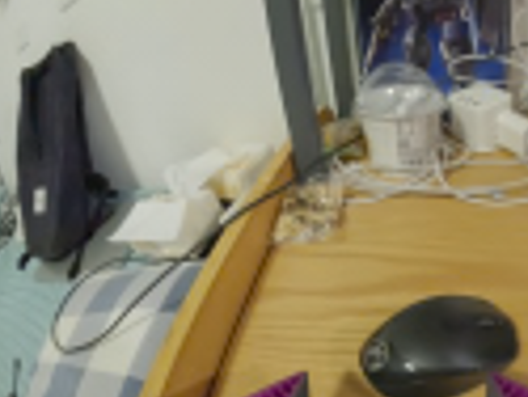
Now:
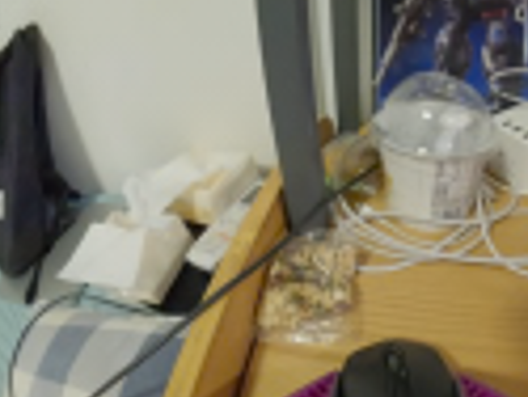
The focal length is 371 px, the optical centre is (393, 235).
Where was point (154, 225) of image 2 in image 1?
[192, 197]
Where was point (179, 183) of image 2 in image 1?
[212, 166]
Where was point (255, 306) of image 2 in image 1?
[271, 225]
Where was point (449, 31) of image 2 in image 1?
[412, 33]
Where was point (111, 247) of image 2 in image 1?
[155, 214]
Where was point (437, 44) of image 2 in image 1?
[404, 44]
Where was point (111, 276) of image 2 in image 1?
[156, 234]
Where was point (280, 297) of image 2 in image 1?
[289, 218]
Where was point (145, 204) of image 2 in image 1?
[184, 185]
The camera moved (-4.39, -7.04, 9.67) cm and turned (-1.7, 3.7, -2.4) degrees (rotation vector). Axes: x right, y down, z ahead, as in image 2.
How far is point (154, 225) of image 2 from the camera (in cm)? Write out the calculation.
In image 1: (192, 197)
Lens distortion: too large to triangulate
Estimated depth ≈ 35.4 cm
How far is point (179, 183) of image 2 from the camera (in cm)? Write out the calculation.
In image 1: (212, 166)
Lens distortion: too large to triangulate
Estimated depth ≈ 41.0 cm
